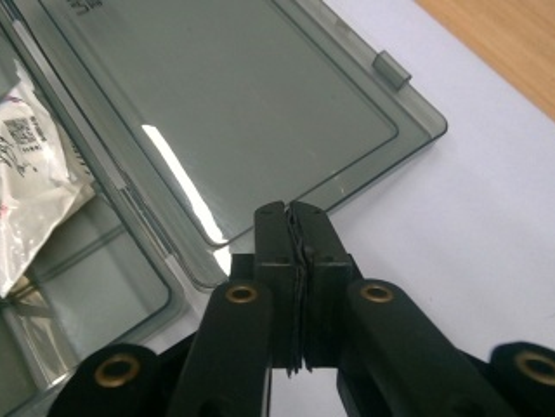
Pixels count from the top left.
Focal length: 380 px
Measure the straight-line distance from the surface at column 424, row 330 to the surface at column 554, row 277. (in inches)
It's about 5.7 in.

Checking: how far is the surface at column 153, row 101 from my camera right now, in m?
The depth is 0.186 m.

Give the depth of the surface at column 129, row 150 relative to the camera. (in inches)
The depth is 6.9 in.

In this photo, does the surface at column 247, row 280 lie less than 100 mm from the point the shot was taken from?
Yes.

